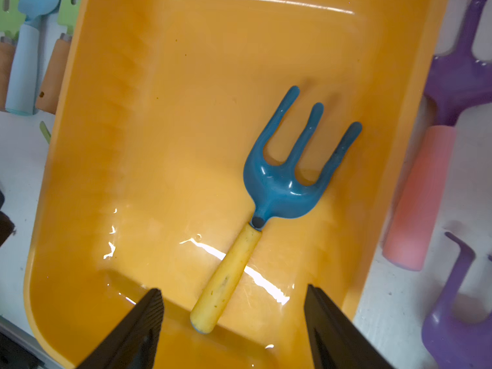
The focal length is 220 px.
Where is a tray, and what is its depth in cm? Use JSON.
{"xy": [137, 116], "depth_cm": 24.5}
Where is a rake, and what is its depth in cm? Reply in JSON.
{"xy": [290, 183], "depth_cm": 19.4}
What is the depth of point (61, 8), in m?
0.277
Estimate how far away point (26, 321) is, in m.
0.289
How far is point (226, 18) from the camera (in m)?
0.220
